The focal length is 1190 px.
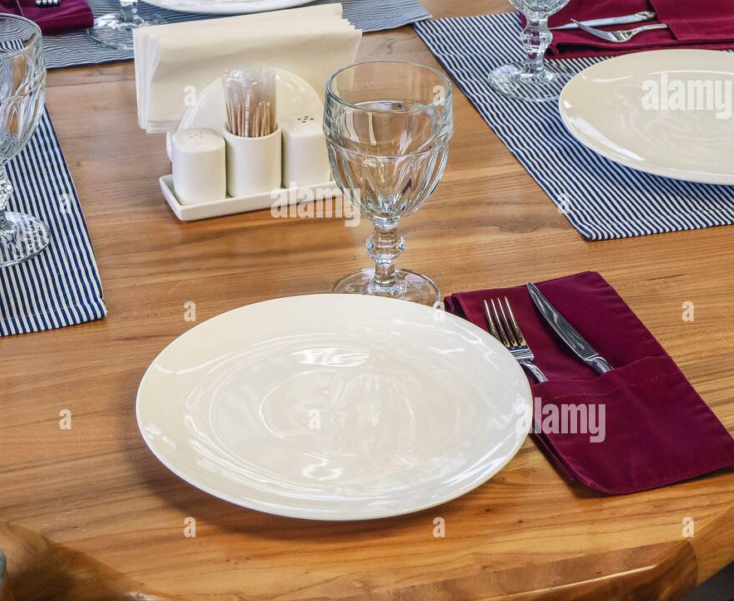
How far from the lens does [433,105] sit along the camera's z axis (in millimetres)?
852

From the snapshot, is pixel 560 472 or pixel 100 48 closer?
pixel 560 472

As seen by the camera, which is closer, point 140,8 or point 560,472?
point 560,472

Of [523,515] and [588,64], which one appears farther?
[588,64]

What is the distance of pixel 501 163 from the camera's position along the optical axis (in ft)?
3.54

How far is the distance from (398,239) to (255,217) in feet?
0.52

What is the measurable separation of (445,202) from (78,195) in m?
0.32

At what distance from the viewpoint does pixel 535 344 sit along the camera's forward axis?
85cm

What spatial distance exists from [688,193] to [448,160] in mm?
211

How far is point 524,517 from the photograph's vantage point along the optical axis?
717 millimetres

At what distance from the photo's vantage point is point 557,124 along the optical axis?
3.75 feet

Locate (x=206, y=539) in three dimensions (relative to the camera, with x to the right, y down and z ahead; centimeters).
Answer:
(-9, 14, 69)

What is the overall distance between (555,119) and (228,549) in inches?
24.3

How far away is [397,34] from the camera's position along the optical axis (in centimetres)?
130

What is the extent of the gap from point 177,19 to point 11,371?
0.61 meters

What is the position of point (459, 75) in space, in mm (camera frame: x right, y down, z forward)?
(95, -230, 1217)

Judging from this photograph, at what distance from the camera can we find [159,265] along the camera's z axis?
93 cm

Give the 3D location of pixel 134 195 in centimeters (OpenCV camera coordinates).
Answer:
(-20, -9, 102)

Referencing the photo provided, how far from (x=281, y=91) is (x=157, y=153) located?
14cm

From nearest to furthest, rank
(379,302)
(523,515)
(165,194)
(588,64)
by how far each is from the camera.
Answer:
(523,515)
(379,302)
(165,194)
(588,64)

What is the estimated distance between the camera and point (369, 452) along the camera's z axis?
2.43 feet

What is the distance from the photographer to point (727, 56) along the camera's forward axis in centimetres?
122

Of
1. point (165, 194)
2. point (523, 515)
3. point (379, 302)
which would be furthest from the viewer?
point (165, 194)
